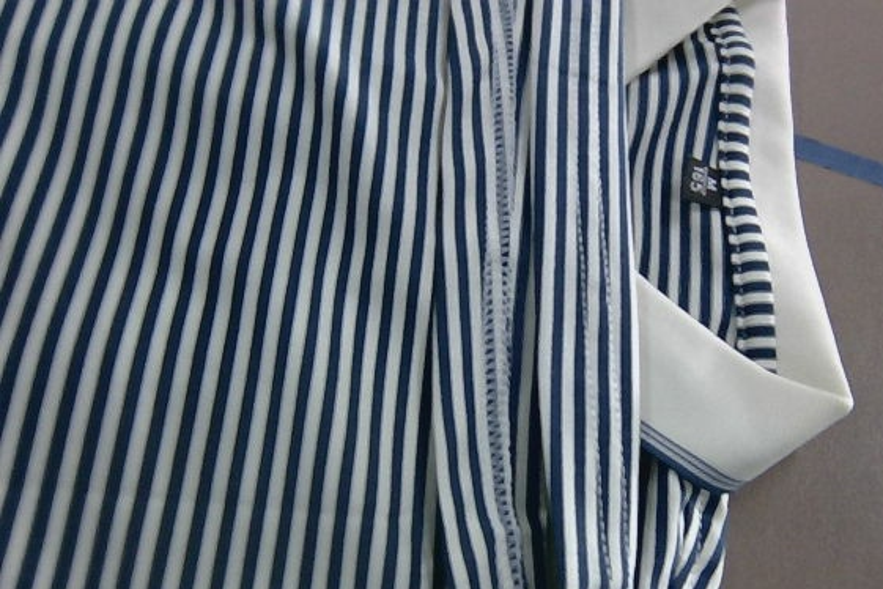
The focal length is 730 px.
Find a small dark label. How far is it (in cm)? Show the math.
Pixel: (701, 181)
Endpoints: (701, 162), (701, 202)
Span in pixels = 202 - 162 = 40 px
True span ≈ 1.2 cm
Distance from the camera = focal length × true span / span in pixels = 730 × 1.2 / 40 = 21.9 cm
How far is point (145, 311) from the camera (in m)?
0.175
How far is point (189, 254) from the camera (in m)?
0.182
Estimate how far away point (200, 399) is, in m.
0.172
